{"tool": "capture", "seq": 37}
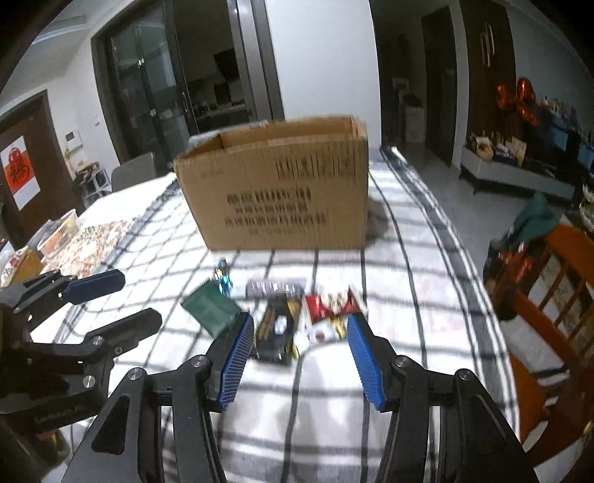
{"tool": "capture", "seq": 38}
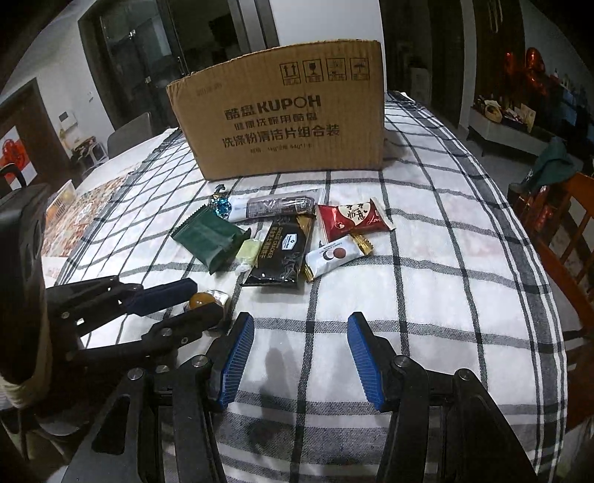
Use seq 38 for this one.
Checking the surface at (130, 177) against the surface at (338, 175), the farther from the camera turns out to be the surface at (130, 177).
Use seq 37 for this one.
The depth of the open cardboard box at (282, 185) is 24.5 cm.
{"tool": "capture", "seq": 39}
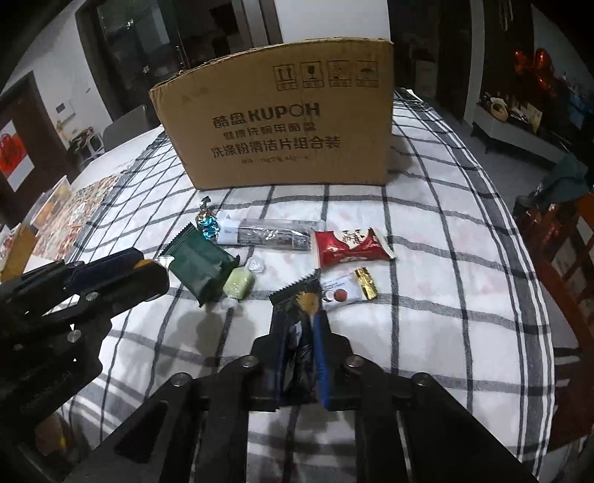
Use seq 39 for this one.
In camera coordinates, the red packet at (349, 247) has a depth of 16.9 cm.
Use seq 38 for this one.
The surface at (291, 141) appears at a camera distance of 23.1 cm.
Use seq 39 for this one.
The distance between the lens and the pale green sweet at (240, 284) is 17.4 cm.
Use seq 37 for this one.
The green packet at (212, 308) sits 24.9 cm from the camera.
